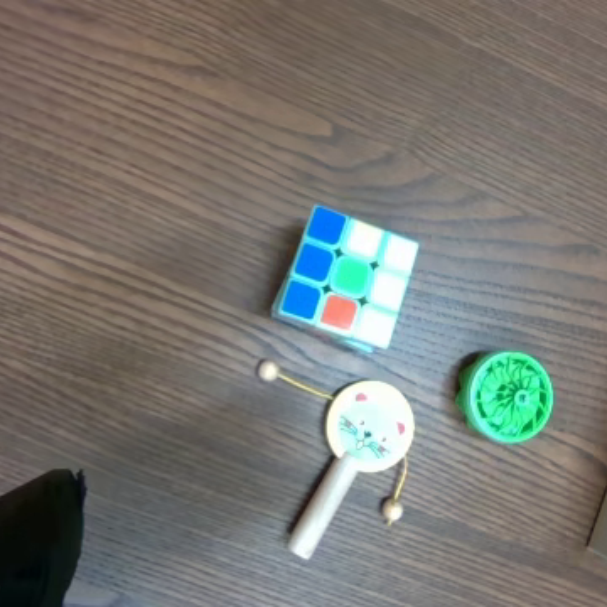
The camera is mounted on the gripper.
Suppose a gust pushed the coloured puzzle cube at (346, 273) leftward in the camera's view. Would that bring it nearer to the green round disc side to side?
Options: yes | no
no
Rotate this picture by 180°. Which side is the coloured puzzle cube at (346, 273) on relative to the green round disc, left or right?
Options: right | left
right
Cutting away the image from the bottom up, is the green round disc gone before the coloured puzzle cube at (346, 273)?
Options: yes | no
yes
